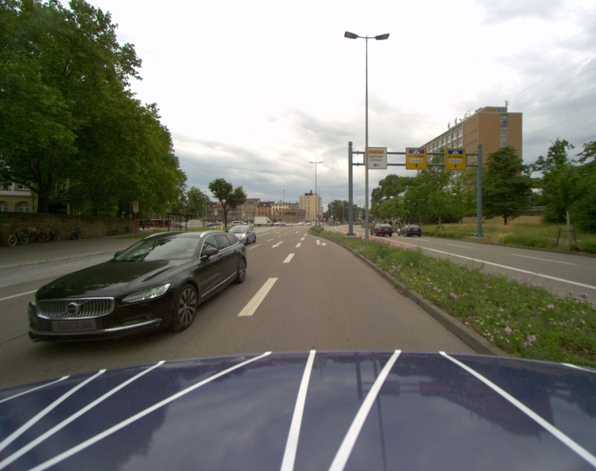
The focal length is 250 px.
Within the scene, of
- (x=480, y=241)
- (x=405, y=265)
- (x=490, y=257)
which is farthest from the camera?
(x=480, y=241)

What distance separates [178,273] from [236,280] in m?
2.28

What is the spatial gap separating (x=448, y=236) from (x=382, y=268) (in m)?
19.5

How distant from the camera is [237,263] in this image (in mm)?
6442

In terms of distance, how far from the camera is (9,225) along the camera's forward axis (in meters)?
17.3

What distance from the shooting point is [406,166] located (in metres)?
19.2

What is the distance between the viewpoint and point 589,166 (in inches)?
927

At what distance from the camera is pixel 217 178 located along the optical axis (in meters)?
55.4

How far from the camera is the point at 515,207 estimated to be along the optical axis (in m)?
29.5

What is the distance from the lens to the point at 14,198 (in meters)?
42.2

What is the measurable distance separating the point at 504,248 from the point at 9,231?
31.6 metres

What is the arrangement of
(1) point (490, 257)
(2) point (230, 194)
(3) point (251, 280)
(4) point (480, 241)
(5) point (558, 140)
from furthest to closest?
1. (2) point (230, 194)
2. (5) point (558, 140)
3. (4) point (480, 241)
4. (1) point (490, 257)
5. (3) point (251, 280)

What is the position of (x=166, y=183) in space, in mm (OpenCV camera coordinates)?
(-13933, -5616, 27587)

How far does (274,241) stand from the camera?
22816mm

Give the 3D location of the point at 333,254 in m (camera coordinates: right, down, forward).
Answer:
(1.82, 0.97, 12.73)

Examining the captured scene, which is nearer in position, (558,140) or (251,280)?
(251,280)

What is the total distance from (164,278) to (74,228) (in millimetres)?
26935

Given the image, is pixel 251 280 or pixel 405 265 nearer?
pixel 405 265

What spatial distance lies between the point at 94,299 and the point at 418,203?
5699 cm

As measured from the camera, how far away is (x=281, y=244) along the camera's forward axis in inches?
773

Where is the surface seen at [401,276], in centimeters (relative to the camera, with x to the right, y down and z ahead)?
(279, 109, 665)

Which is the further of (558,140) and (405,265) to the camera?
(558,140)

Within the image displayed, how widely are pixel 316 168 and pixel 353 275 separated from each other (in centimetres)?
3963
